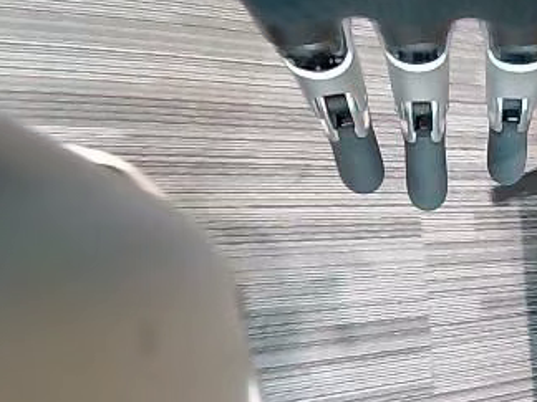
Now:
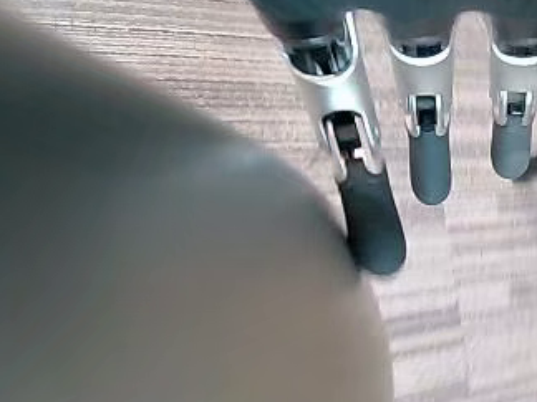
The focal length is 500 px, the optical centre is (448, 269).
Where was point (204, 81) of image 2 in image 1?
[205, 102]
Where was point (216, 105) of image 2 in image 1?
[215, 123]
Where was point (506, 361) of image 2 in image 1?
[472, 368]
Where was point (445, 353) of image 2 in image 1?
[414, 357]
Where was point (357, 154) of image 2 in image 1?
moved
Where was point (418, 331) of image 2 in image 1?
[390, 336]
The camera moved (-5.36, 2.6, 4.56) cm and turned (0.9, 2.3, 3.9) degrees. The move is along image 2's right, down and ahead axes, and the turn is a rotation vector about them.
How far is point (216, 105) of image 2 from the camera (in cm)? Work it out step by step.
Same point in image 1: (215, 123)
Lens distortion: small
With the camera's turn undone = (215, 123) rotated by (-0.9, -2.3, -3.9) degrees = (182, 146)
Parallax in y = 146 - 105 = 41 px
Pixels from centre = 146 - 269 = -123 px
Depth = (focal length * move down - pixels from centre * move ahead) / parallax = (500 * 2.6 - (-123) * 4.56) / 41 = (1300 - (-560.88)) / 41 = 1860.88 / 41 = 45.4 cm
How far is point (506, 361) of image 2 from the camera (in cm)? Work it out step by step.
Same point in image 1: (472, 368)
Lens distortion: small
With the camera's turn undone = (472, 368) rotated by (-0.9, -2.3, -3.9) degrees = (459, 375)
Parallax in x = 459 - 506 = -47 px
Pixels from centre = 459 - 448 = 11 px
Depth = (focal length * move right - pixels from centre * move ahead) / parallax = (500 * (-5.36) - 11 * 4.56) / (-47) = (-2680 - 50.16) / (-47) = -2730.16 / (-47) = 58.1 cm
